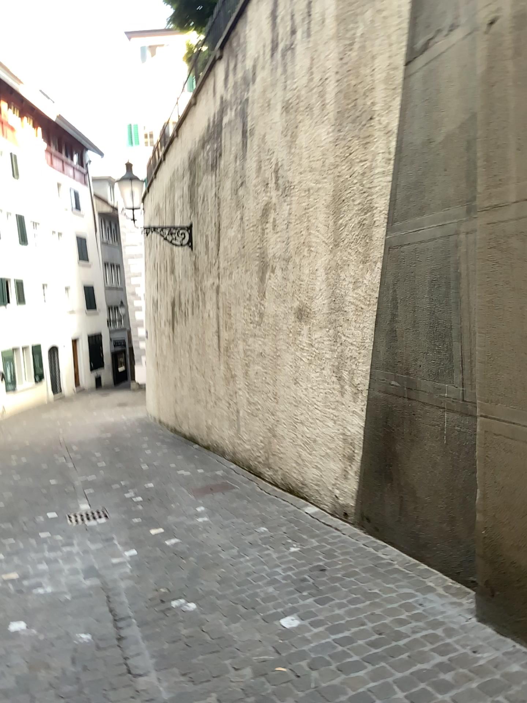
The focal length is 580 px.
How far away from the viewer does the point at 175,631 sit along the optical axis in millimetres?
2986

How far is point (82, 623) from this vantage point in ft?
10.6

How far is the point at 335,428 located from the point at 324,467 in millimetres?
447

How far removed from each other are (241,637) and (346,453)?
1800 mm

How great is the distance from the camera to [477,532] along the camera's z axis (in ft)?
8.72

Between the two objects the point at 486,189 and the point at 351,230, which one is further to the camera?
the point at 351,230

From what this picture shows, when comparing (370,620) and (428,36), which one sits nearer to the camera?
(370,620)

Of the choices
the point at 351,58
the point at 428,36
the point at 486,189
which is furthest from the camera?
the point at 351,58

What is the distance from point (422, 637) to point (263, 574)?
124 centimetres

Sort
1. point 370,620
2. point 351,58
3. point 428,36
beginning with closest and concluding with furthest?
point 370,620, point 428,36, point 351,58

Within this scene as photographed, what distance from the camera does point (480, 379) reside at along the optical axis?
2.64 metres

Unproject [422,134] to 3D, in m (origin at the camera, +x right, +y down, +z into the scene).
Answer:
(0.85, -1.11, 3.08)

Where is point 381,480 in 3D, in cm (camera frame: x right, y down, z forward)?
(80, 92, 392)

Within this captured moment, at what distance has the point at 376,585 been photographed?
3.21 m

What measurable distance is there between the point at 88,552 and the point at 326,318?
252cm

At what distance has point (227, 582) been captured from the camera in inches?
140

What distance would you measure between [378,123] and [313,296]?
155 cm

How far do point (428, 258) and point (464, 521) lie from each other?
1392 mm

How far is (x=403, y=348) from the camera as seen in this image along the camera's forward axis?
3.45m

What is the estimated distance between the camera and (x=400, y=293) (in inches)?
135

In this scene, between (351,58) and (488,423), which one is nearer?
(488,423)

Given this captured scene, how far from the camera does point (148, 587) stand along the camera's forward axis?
11.9 ft

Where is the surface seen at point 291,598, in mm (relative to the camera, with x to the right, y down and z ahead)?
(156, 1389, 3180)
